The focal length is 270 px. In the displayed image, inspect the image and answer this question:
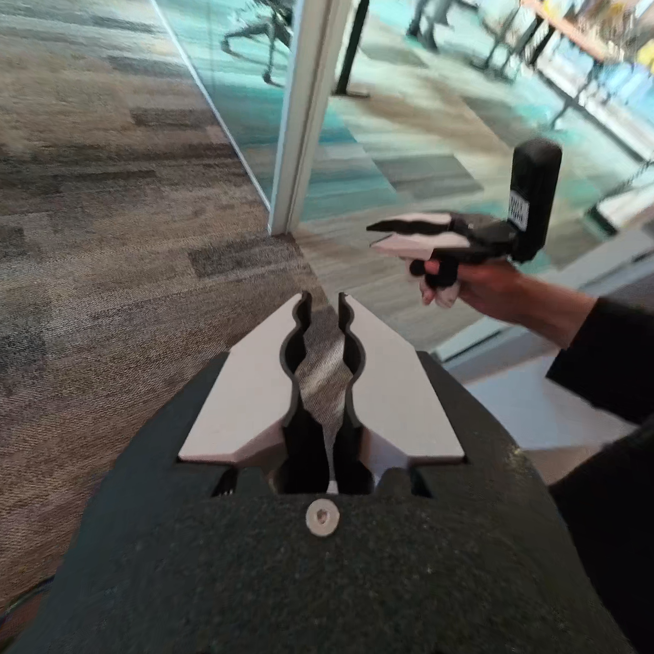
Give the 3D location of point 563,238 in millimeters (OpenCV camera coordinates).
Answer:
(1936, -722, 2242)

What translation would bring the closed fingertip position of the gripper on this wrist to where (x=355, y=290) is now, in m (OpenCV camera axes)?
(0.141, -0.167, 1.206)

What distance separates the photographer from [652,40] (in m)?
3.536

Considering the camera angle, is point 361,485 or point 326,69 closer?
point 361,485

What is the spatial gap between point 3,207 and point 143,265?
1.773 feet

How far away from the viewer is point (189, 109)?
1613 millimetres

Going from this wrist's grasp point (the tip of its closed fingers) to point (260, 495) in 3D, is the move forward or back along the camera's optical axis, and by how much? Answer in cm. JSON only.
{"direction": "back", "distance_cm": 9.8}

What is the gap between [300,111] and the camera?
90.5 centimetres

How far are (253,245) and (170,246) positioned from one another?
34.9cm

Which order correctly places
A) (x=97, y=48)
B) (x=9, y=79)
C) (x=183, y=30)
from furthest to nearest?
(x=183, y=30), (x=97, y=48), (x=9, y=79)

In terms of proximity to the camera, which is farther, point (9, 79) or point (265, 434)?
point (9, 79)

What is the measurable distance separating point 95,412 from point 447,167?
266.7cm

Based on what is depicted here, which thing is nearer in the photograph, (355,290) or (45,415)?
(45,415)

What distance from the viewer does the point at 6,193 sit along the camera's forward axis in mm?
1069

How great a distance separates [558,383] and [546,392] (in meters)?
0.244

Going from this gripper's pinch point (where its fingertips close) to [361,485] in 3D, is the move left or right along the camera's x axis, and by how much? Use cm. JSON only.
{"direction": "right", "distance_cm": 5.1}

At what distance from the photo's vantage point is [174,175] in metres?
1.353

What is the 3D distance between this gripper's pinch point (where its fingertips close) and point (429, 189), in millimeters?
2198

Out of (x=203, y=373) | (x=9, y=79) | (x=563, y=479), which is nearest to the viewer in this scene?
(x=203, y=373)

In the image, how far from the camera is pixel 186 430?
6.9 centimetres

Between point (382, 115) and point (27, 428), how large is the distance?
286.9 centimetres

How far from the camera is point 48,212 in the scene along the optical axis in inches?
42.67

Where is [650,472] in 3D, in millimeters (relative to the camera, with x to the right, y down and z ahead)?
(266, 120, 226)

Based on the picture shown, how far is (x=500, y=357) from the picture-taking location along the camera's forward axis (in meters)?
0.540

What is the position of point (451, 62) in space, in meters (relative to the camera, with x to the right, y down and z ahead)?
(1.575, -3.343, 3.472)

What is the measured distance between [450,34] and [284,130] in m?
5.162

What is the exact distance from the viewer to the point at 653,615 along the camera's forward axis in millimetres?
186
